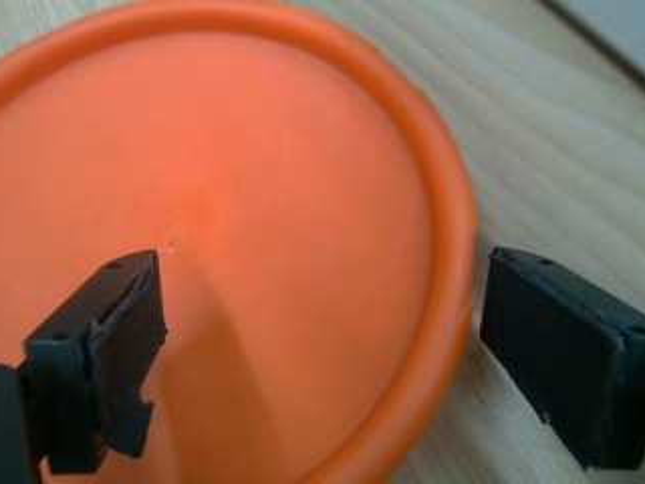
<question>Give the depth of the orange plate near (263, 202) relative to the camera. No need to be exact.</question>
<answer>It's about 11 centimeters away.</answer>
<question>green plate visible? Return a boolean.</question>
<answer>False</answer>
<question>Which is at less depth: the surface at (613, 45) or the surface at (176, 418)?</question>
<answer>The surface at (176, 418), by the look of it.</answer>
